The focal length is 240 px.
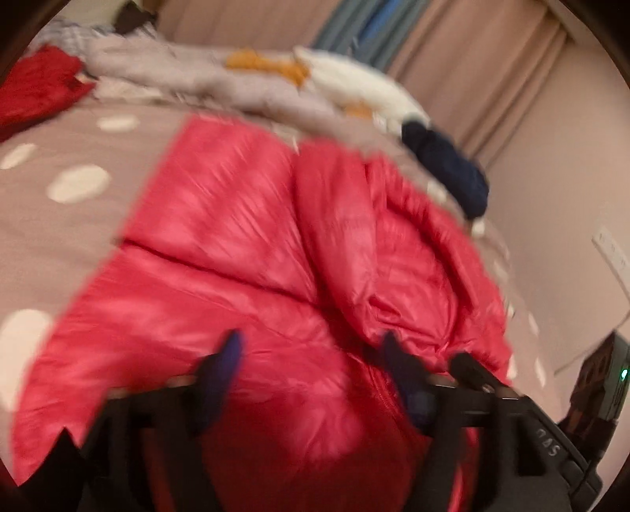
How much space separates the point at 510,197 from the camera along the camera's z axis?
92.7cm

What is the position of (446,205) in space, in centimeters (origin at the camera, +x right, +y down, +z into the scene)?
(30.0, -14.6, 47.8)

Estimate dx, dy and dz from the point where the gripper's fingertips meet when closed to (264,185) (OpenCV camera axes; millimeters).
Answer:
(-31, -90, 19)

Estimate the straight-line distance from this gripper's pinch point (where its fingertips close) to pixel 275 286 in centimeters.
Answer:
3.3

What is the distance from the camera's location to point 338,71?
0.453 meters

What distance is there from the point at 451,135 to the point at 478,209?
33.06 inches

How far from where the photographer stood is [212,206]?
132mm

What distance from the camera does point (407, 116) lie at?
0.529 m

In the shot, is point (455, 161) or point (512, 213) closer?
point (455, 161)

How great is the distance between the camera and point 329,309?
140 mm

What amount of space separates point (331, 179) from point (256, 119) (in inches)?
12.53

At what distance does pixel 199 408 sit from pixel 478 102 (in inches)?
58.73

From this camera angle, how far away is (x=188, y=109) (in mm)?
313

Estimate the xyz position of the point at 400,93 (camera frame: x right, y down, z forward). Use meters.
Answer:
(0.242, -0.491, 0.514)

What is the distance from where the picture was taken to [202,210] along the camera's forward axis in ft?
0.422

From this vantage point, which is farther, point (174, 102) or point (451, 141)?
point (451, 141)

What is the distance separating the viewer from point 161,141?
0.734ft

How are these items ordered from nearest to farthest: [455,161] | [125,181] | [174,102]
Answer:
[125,181] → [174,102] → [455,161]

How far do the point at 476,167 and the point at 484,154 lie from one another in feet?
2.843

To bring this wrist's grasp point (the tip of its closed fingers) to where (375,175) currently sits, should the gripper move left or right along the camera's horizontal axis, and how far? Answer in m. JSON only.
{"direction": "right", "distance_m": 0.044}

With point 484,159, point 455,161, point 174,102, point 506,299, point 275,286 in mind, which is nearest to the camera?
point 275,286

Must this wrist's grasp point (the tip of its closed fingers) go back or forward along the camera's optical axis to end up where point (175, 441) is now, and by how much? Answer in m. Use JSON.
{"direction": "back", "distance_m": 0.089}

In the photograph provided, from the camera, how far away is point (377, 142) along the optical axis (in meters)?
0.402

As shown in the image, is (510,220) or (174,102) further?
(510,220)

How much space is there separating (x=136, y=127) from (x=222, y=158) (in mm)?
229

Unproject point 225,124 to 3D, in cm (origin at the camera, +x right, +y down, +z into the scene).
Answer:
(-7.1, -11.8, 16.2)

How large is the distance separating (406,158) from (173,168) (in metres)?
0.447
